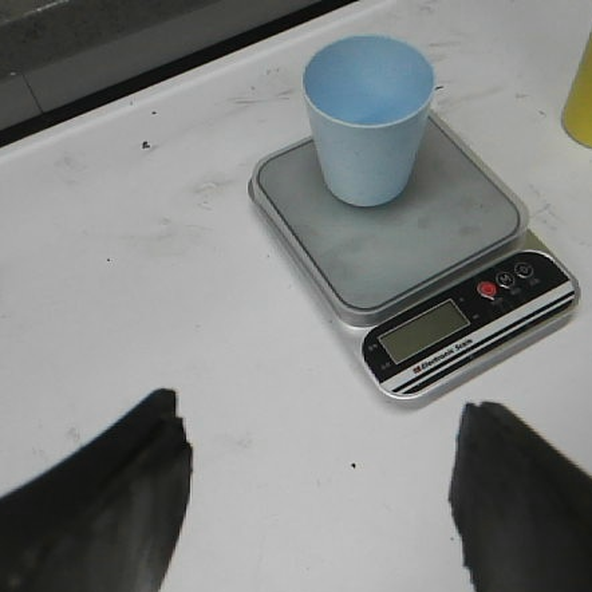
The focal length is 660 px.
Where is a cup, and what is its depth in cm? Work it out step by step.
Position in the image: (366, 83)
Endpoints: (362, 35), (385, 201)
Span in pixels = √((385 - 362)² + (201 - 35)²) = 168 px
Actual span ≈ 9.8 cm
Distance = focal length × actual span / span in pixels = 660 × 9.8 / 168 = 38.5 cm
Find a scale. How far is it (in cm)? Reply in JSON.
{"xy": [437, 281], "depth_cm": 40.1}
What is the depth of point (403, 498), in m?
0.365
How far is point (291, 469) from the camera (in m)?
0.375
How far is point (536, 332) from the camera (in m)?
0.413
